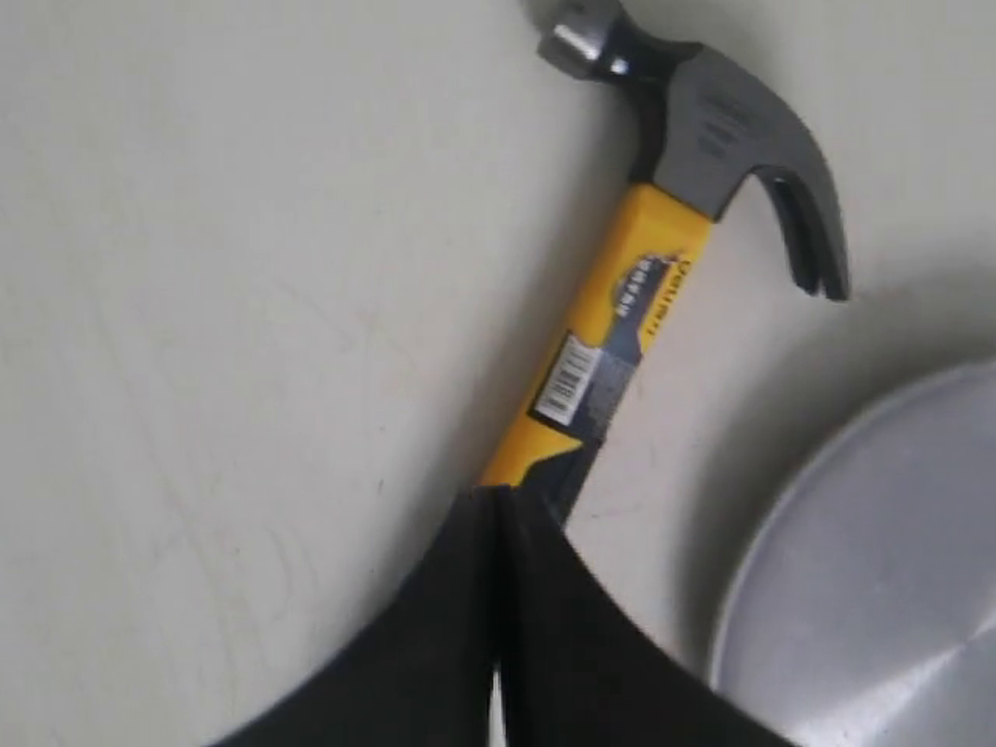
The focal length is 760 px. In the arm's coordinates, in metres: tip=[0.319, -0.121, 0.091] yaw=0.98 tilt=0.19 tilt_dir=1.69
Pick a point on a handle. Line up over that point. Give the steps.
Handle: at (551, 444)
Spot straight below the gripper: (447, 367)
Offset right in the picture ≈ 0.027 m
Offset up in the picture ≈ -0.018 m
Picture right, in the arm's axes = (cos(yaw), sin(yaw)) = (cos(0.98), sin(0.98)) = (0.557, 0.830)
Picture up, in the arm's axes = (-sin(yaw), cos(yaw)) = (-0.830, 0.557)
Move = offset right × picture right + offset up × picture up = 0.027 × (0.557, 0.830) + (-0.018) × (-0.830, 0.557) = (0.030, 0.012) m
Target = tip + move = (0.319, -0.121) + (0.030, 0.012) = (0.349, -0.109) m
Distance to move = √(0.030² + 0.012²) = 0.032 m
Lined up before the move (within 0.02 m)? 0.032 ≥ 0.02, so no
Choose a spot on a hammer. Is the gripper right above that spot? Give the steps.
Hammer: at (718, 128)
Spot straight below the gripper: (447, 367)
Offset right in the picture ≈ 0.070 m
Offset up in the picture ≈ 0.066 m
Picture right, in the arm's axes = (cos(yaw), sin(yaw)) = (cos(0.98), sin(0.98)) = (0.557, 0.830)
Picture up, in the arm's axes = (-sin(yaw), cos(yaw)) = (-0.830, 0.557)
Move = offset right × picture right + offset up × picture up = 0.070 × (0.557, 0.830) + 0.066 × (-0.830, 0.557) = (-0.016, 0.095) m
Target = tip + move = (0.319, -0.121) + (-0.016, 0.095) = (0.303, -0.026) m
Distance to move = √((-0.016)² + 0.095²) = 0.096 m
Lined up (within 0.02 m)? 0.096 ≥ 0.02, so no
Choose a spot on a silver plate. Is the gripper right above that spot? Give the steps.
Silver plate: at (856, 638)
Spot straight below the gripper: (447, 367)
Offset right in the picture ≈ 0.134 m
Offset up in the picture ≈ -0.096 m
Picture right, in the arm's axes = (cos(yaw), sin(yaw)) = (cos(0.98), sin(0.98)) = (0.557, 0.830)
Picture up, in the arm's axes = (-sin(yaw), cos(yaw)) = (-0.830, 0.557)
Move = offset right × picture right + offset up × picture up = 0.134 × (0.557, 0.830) + (-0.096) × (-0.830, 0.557) = (0.154, 0.058) m
Target = tip + move = (0.319, -0.121) + (0.154, 0.058) = (0.473, -0.063) m
Distance to move = √(0.154² + 0.058²) = 0.165 m
Lined up (within 0.02 m)? 0.165 ≥ 0.02, so no
